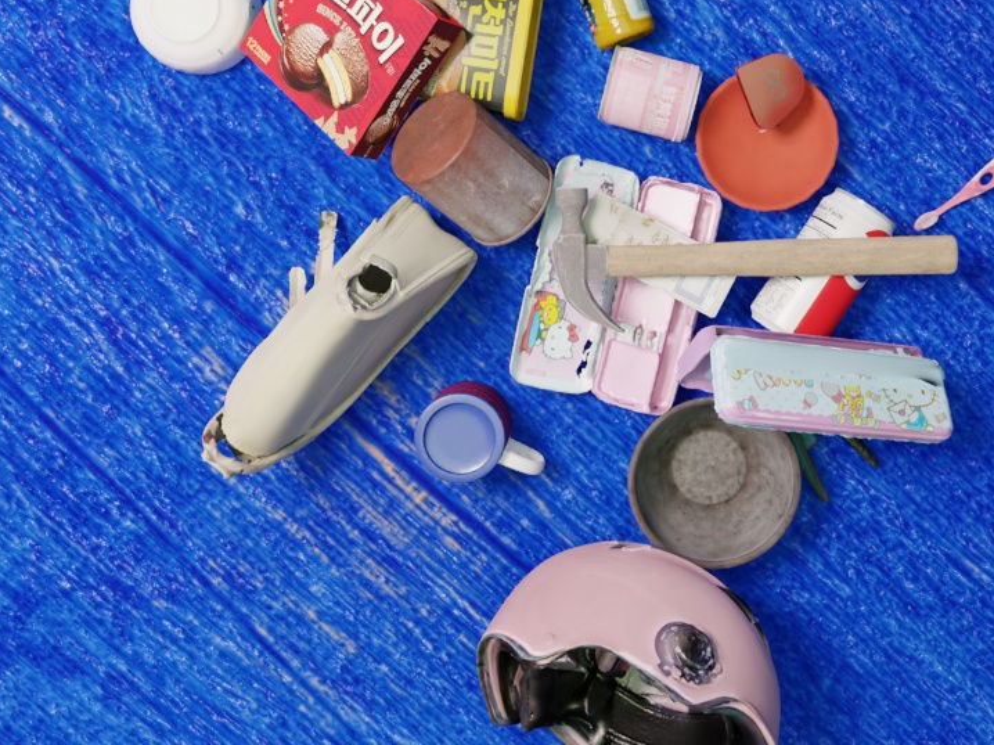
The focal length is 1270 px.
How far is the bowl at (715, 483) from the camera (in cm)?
109.3
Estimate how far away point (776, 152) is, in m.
1.081
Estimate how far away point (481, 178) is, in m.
1.002
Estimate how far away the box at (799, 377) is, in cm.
103.7
